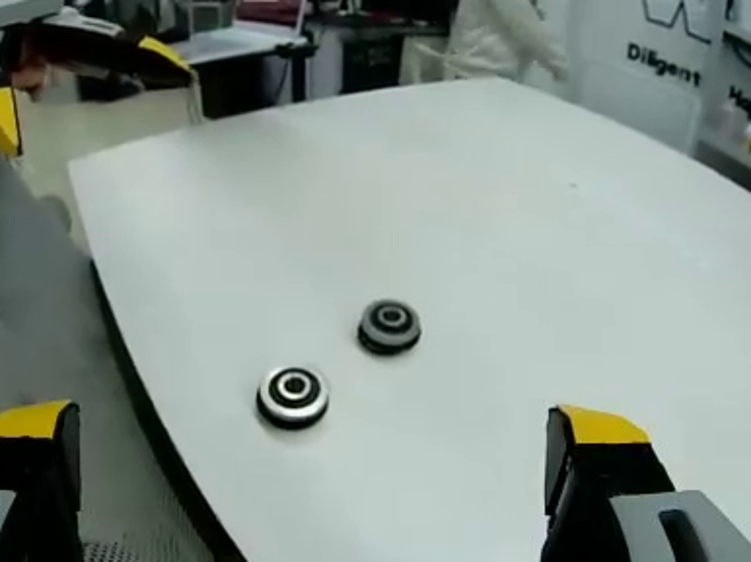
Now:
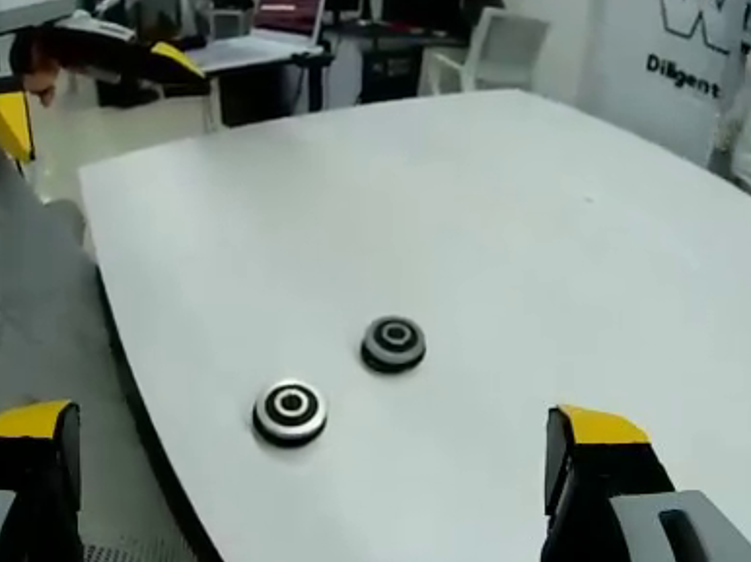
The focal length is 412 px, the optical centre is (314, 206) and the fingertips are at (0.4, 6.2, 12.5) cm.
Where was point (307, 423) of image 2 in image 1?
[310, 406]
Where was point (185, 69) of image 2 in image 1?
[171, 63]
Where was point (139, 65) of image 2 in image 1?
[125, 60]
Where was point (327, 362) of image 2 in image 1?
[325, 346]
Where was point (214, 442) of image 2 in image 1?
[219, 425]
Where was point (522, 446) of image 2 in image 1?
[518, 427]
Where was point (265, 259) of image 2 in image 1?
[258, 248]
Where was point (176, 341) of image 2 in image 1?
[174, 330]
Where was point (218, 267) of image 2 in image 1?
[213, 257]
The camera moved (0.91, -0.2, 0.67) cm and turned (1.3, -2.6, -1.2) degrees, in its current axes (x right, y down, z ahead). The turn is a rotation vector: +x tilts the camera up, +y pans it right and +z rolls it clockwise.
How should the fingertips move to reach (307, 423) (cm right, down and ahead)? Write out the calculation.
Match in image 1: (310, 406)
Lens distortion: large, but it mostly cancels out here
Without the rotation = (310, 406) rotated by (-1.3, 2.6, 1.2) degrees = (324, 418)
Shift in x = 324 - 307 = 17 px
Pixels from centre = 324 - 314 = 10 px
Depth = (focal length * move right - pixels from centre * move ahead) / shift = (412 * 0.91 - 10 * 0.67) / 17 = (374.92 - 6.7) / 17 = 368.22 / 17 = 21.7 cm
Right of the camera ~ -0.4 cm
Down from the camera ~ 12.8 cm
Offset = (right, down, depth) - fingertips = (-0.4, 12.8, 21.7) - (0.4, 6.2, 12.5) = (-0.8, 6.6, 9.2) cm
Between the fingers? no
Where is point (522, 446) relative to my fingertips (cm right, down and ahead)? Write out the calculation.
Match in image 1: (518, 427)
Lens distortion: too large to triangulate
Depth ~ 20.2 cm
Right of the camera ~ 13.1 cm
Down from the camera ~ 15.1 cm
Offset = (right, down, depth) - fingertips = (13.1, 15.1, 20.2) - (0.4, 6.2, 12.5) = (12.7, 8.9, 7.7) cm
Between the fingers? no
